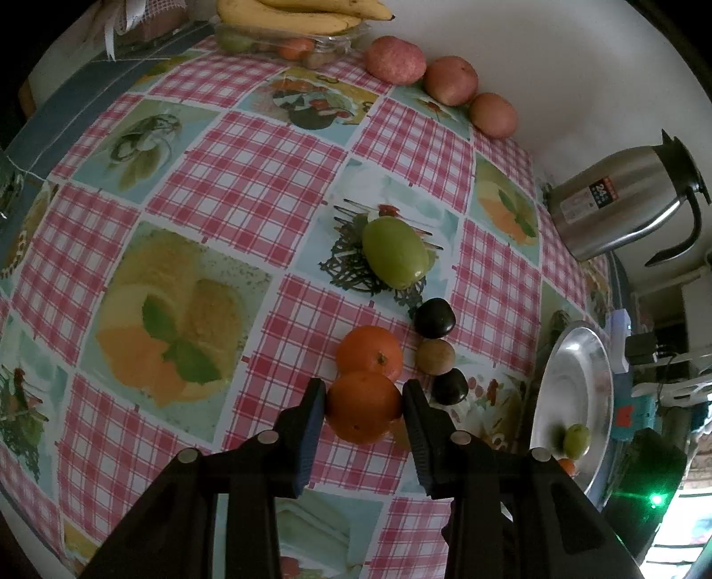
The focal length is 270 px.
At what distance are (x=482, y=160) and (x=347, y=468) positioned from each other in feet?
1.121

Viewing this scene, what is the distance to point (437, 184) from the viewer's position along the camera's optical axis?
23.1cm

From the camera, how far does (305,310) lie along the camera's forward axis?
17.0 cm

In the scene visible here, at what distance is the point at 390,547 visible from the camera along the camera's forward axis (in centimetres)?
14.9

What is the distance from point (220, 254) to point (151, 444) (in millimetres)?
131

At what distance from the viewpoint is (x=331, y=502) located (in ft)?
0.486

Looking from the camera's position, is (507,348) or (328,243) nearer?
(328,243)

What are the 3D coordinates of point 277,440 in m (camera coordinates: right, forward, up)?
(-0.026, 0.076, -0.039)

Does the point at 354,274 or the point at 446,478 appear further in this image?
the point at 354,274

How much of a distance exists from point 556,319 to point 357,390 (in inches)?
10.86

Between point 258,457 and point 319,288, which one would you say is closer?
point 258,457

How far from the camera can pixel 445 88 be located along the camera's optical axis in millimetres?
250

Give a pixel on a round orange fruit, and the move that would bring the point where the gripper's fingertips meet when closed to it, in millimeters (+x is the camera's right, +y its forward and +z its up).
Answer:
[364, 408], offset (2, -25, -3)

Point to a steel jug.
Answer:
(623, 200)

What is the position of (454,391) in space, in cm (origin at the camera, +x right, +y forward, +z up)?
(6.5, 17.6, -5.4)

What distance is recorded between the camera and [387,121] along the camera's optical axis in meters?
0.228

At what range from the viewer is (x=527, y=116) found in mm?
282

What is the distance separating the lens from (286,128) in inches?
7.49

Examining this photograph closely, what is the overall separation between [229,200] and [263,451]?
166mm
